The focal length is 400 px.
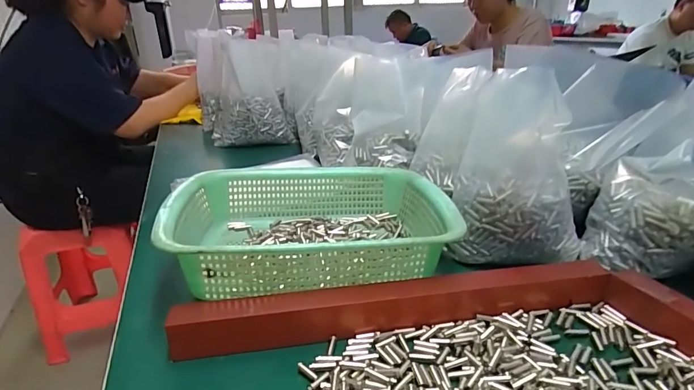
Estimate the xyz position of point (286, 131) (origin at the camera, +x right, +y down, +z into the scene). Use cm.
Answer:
(-14.1, -14.8, 92.7)

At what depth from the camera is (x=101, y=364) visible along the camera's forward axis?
1.335m

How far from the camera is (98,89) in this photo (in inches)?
40.00

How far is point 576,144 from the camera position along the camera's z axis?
516 millimetres

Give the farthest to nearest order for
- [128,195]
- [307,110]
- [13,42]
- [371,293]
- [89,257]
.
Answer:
[89,257] → [128,195] → [13,42] → [307,110] → [371,293]

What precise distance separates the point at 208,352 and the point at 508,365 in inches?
9.51

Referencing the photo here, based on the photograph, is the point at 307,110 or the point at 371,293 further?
the point at 307,110

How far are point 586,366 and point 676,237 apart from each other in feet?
0.547

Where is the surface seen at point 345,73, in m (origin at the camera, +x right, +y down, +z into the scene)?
(-0.003, -0.228, 0.752)

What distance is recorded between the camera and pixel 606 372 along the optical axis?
313 millimetres

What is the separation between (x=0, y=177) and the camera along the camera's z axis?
1.101 m

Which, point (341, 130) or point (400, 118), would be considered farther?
point (341, 130)

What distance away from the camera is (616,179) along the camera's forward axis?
1.422ft

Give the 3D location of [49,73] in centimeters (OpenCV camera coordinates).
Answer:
(-75.1, -30.5, 100.7)

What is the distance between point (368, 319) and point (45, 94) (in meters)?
1.095

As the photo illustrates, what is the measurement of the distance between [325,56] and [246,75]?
0.823 feet

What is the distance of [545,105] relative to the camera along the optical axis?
0.403 metres

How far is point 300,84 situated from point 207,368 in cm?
71.3

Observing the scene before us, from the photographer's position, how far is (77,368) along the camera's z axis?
1330 mm

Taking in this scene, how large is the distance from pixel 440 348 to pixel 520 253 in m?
0.166

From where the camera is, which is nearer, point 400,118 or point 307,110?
point 400,118

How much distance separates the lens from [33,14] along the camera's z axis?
0.957m

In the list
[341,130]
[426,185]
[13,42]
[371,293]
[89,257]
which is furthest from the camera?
[89,257]
